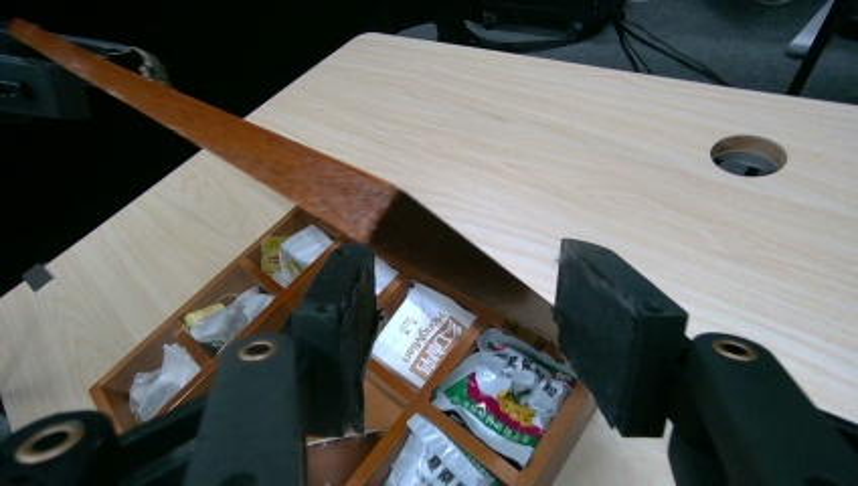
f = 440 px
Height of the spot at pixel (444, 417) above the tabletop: 5 cm
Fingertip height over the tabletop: 18 cm
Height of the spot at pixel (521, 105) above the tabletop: 0 cm
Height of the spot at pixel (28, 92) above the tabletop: 21 cm
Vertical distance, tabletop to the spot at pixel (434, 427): 5 cm
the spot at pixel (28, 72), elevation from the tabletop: 22 cm
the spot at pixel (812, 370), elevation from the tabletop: 0 cm
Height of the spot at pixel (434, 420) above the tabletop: 5 cm
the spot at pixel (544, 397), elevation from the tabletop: 4 cm
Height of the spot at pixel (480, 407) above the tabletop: 5 cm
